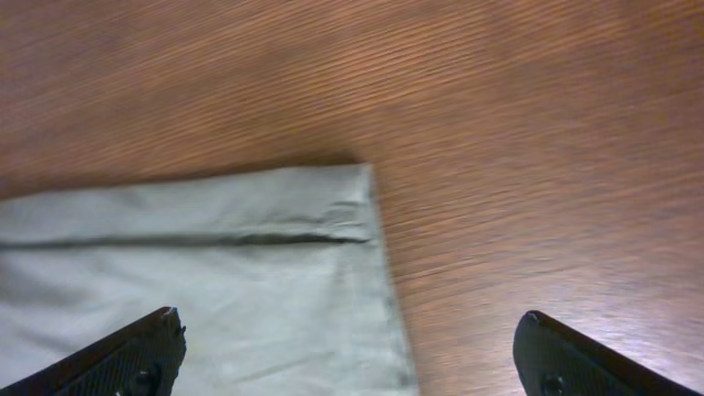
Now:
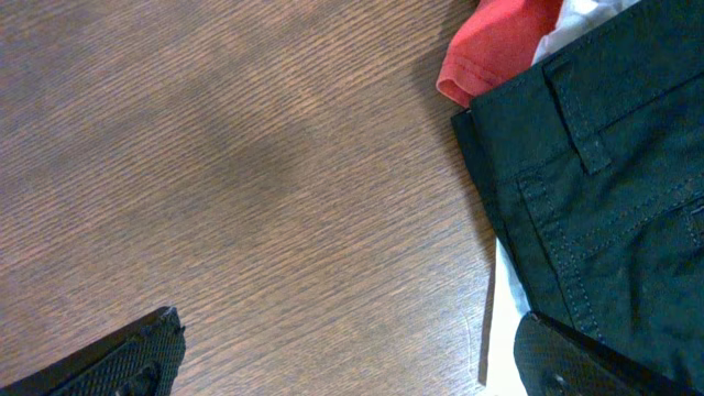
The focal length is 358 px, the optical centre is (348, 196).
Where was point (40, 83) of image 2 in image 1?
out of view
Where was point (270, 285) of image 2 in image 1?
[520, 213]
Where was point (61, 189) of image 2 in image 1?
[322, 69]
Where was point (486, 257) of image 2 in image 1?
out of view
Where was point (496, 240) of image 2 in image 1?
out of view
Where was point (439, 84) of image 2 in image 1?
out of view
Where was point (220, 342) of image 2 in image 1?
[453, 260]
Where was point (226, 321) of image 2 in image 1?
[464, 240]
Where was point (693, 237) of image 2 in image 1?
out of view
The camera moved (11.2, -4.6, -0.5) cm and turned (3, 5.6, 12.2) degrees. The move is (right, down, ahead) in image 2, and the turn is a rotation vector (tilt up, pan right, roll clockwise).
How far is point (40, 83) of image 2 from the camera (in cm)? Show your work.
Match in image 1: out of view, so can't triangulate
Depth ≈ 19.1 cm
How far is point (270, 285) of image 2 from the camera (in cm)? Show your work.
Match in image 1: (520, 213)
Lens distortion: small
Without the rotation = (520, 213) rotated by (-3, -5.6, -12.2) degrees = (481, 199)
Parallax in x = 481 − 270 = 211 px
Pixels from centre = 481 − 348 = 133 px
Depth = (focal length × move right − pixels from centre × move ahead) ÷ parallax = (358 × 11.2 − 133 × (-0.5)) ÷ 211 = (4009.6 − (-66.5)) ÷ 211 = 4076.1 ÷ 211 = 19.3 cm
